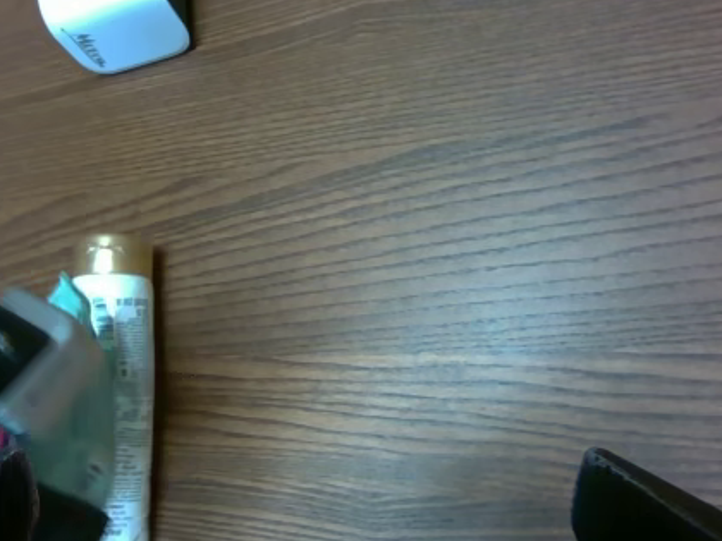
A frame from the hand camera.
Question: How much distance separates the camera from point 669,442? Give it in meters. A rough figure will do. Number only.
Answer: 0.27

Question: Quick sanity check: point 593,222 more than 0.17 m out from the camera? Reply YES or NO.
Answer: YES

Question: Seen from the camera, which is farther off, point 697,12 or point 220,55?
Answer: point 220,55

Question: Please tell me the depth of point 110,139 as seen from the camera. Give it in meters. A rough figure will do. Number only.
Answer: 0.39

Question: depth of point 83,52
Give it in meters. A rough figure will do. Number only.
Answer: 0.37

